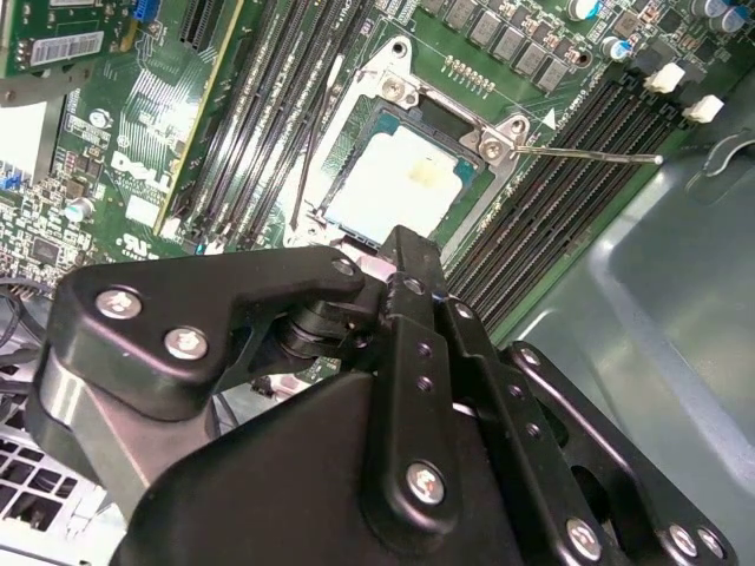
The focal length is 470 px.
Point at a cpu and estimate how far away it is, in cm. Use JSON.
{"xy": [407, 177], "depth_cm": 19.4}
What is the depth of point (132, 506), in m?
0.06
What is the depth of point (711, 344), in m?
0.15
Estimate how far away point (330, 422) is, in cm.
7.6
